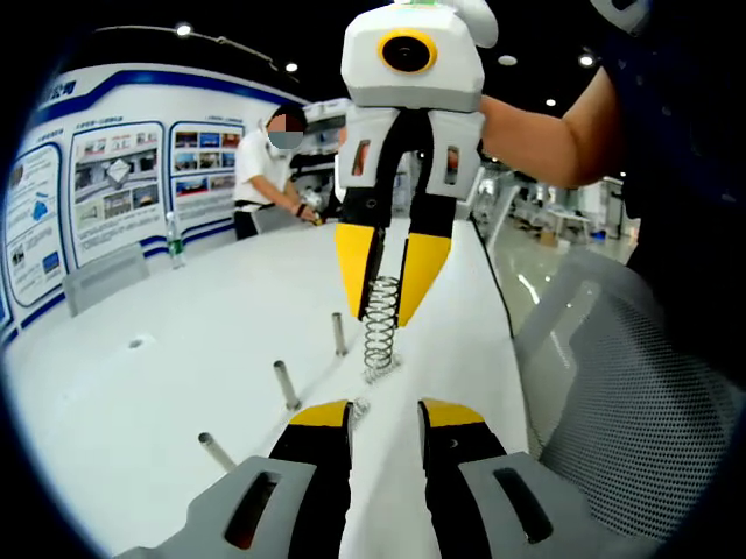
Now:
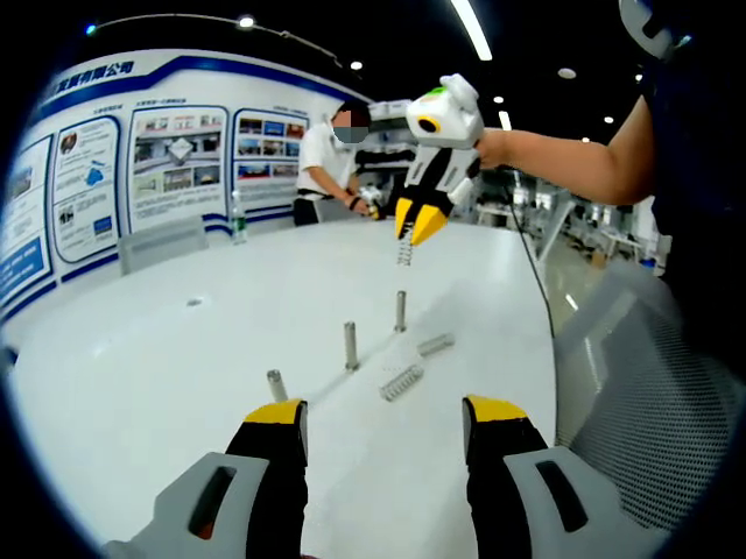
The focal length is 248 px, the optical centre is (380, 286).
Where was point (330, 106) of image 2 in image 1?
[265, 111]
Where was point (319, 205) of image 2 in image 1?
[258, 216]
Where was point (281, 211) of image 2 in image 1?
[221, 225]
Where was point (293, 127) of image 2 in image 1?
[228, 136]
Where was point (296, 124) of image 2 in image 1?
[232, 132]
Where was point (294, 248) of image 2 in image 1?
[232, 267]
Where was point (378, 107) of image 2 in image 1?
[313, 108]
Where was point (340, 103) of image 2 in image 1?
[276, 107]
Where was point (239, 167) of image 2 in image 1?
[177, 183]
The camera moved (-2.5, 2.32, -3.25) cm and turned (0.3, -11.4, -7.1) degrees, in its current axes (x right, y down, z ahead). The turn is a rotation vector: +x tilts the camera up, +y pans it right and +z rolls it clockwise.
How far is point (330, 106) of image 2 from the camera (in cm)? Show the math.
Match in image 1: (265, 111)
Lens distortion: too large to triangulate
Estimated depth ≈ 237.0 cm
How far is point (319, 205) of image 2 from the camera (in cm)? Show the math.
Match in image 1: (258, 216)
Lens distortion: too large to triangulate
Estimated depth ≈ 143.9 cm
